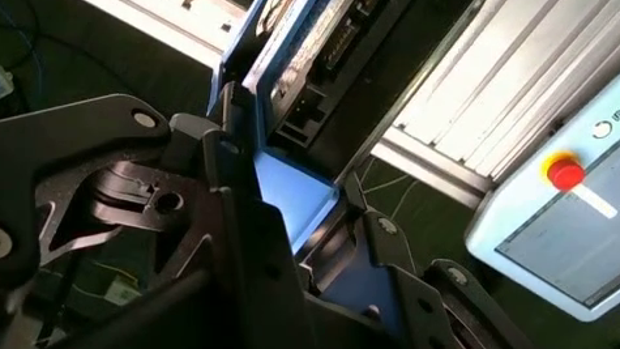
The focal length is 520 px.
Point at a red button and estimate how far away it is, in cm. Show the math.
Pixel: (564, 173)
Endpoints: (554, 186), (578, 162)
Apparent span = sqrt((578 - 554)^2 + (186 - 162)^2) = 34 px
True span: about 3.0 cm
Depth = focal length * true span / apparent span = 520 * 3.0 / 34 = 45.9 cm
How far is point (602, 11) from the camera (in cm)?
45.8
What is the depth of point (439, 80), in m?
0.49
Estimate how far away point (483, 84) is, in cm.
49.3
